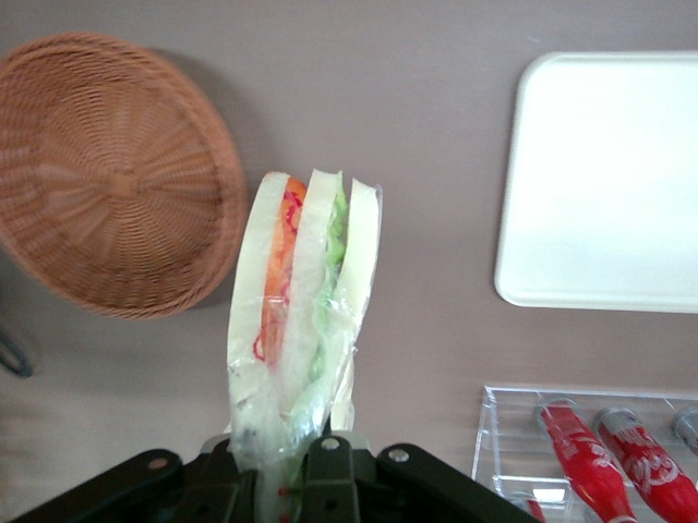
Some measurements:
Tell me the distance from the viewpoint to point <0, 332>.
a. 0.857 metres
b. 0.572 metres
b
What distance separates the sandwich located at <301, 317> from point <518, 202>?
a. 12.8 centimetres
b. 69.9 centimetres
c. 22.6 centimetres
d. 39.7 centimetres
d
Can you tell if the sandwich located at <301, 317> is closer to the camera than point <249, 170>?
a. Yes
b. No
a
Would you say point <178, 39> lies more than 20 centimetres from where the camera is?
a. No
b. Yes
b
